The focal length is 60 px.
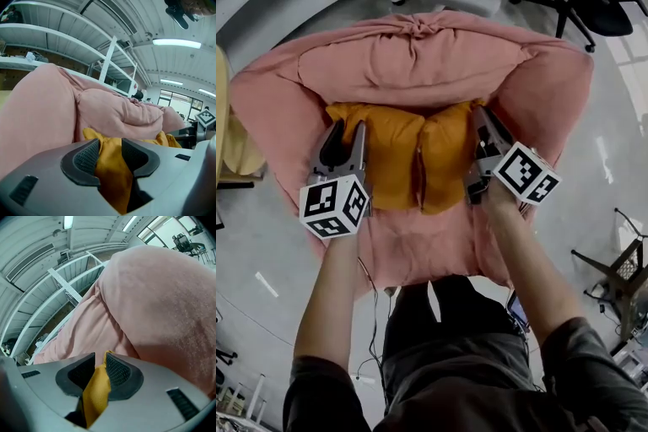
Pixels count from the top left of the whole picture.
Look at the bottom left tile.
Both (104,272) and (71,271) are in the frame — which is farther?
(71,271)

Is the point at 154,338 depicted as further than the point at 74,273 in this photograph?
No

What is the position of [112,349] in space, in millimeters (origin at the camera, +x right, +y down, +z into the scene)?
(9, 51, 125)

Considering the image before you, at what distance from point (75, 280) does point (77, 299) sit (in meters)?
0.368

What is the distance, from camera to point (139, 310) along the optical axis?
0.254 ft

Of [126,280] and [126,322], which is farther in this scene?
[126,322]

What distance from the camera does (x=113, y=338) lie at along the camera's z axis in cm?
12.8

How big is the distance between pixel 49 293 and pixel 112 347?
1.789m

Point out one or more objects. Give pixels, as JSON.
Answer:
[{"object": "pink seat", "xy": [163, 300]}, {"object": "cushion", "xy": [167, 308]}]

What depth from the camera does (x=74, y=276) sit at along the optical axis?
130.1 cm

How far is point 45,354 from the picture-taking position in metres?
0.182

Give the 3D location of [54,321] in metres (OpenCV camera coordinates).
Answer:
(-1.277, -0.041, 1.204)

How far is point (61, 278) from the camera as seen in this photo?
2.495 ft

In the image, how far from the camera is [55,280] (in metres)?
0.905

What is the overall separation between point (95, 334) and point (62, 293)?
1216mm

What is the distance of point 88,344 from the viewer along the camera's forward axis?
12.3 centimetres

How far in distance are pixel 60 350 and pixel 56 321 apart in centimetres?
155.3

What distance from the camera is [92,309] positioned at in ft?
0.441
